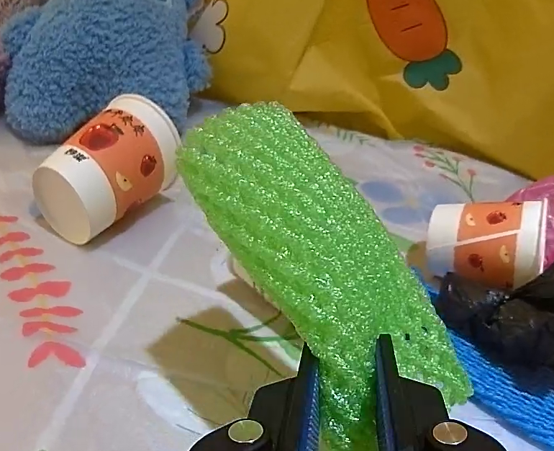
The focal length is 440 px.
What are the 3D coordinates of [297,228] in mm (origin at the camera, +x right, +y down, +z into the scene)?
(5, 1, 117)

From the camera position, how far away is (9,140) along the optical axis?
0.306 m

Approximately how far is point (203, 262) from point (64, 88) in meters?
0.187

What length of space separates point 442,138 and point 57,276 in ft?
1.412

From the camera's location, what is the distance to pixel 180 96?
35.8cm

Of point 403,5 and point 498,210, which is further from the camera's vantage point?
point 403,5

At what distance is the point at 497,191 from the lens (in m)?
0.431

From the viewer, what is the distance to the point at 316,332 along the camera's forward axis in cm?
10.7

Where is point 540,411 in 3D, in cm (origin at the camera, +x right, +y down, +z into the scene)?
(14.8, 10.8, 20.1)

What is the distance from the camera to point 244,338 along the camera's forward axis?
0.727 ft

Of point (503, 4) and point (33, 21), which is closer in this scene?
point (33, 21)

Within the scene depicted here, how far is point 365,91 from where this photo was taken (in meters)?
0.460

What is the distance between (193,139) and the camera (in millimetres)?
124

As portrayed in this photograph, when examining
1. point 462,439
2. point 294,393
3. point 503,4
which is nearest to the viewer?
point 462,439

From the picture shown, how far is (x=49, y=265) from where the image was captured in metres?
0.227

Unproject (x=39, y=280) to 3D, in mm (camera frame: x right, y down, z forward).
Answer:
(-133, 28, 216)

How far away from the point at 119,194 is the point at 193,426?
134 millimetres

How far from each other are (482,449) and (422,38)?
46.7 cm

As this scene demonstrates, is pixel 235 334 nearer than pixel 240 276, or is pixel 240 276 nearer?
pixel 235 334

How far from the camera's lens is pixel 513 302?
223mm

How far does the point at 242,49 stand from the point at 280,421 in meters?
0.368

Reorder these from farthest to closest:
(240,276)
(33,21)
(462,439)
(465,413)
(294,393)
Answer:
1. (33,21)
2. (240,276)
3. (465,413)
4. (294,393)
5. (462,439)

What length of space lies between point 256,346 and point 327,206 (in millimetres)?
118
